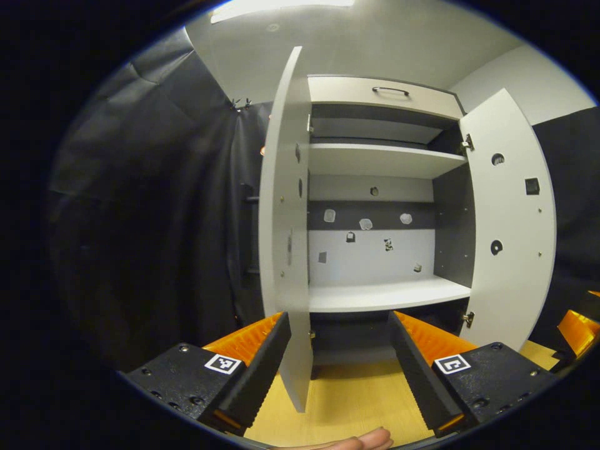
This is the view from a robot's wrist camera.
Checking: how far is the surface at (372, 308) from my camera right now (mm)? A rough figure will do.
400 mm.
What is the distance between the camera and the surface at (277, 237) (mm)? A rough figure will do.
212 mm.
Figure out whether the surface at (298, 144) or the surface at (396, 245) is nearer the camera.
The surface at (298, 144).
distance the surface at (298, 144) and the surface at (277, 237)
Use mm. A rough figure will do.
195 mm.
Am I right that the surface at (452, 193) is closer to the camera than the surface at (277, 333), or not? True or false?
False.
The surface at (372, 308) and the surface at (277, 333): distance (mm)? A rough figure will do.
356 mm.
